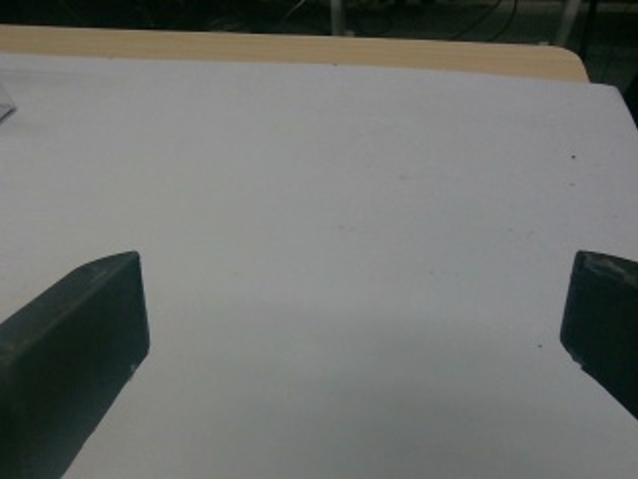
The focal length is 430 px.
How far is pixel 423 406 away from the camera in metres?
0.168

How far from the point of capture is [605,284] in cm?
7.5

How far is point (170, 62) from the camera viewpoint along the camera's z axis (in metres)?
0.359

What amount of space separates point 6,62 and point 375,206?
369mm

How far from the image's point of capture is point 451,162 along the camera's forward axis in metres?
0.259

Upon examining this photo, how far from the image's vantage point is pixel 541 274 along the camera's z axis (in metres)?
0.205

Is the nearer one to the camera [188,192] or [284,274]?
[284,274]

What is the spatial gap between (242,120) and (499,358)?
218 mm

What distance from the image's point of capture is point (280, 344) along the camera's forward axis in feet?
0.618

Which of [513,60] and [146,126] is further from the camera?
[513,60]

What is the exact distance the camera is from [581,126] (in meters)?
0.274

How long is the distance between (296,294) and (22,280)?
0.468 feet

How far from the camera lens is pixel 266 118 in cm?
29.7

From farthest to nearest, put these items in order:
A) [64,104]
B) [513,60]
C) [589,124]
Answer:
1. [513,60]
2. [64,104]
3. [589,124]

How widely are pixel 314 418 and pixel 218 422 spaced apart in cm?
3.8

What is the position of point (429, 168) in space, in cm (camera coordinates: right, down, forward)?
(6.5, -4.2, 25.6)

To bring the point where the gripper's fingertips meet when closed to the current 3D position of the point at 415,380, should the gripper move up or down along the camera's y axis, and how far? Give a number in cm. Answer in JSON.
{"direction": "down", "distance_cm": 4.8}

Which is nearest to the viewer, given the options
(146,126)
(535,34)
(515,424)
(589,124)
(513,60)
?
(515,424)

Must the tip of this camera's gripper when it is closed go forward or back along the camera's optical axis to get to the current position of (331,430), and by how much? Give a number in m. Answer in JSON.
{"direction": "forward", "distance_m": 0.052}

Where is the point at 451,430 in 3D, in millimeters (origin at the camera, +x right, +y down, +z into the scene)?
(50, 71, 162)

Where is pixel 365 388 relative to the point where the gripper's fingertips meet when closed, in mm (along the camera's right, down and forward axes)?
(12, 51, 62)

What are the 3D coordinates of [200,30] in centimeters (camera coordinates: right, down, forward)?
(-50.6, -88.8, 182.8)

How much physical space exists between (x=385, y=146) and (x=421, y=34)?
1630mm

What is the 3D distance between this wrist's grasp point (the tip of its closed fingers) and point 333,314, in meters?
0.088

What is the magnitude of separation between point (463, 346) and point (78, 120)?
11.81 inches

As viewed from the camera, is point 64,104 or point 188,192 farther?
point 64,104

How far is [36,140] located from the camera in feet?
0.977
